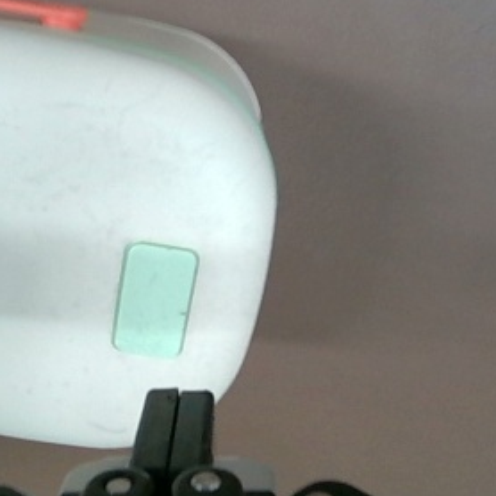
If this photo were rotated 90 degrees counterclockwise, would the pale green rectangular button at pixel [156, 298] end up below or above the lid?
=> Above
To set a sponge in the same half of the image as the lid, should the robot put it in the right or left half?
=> Left
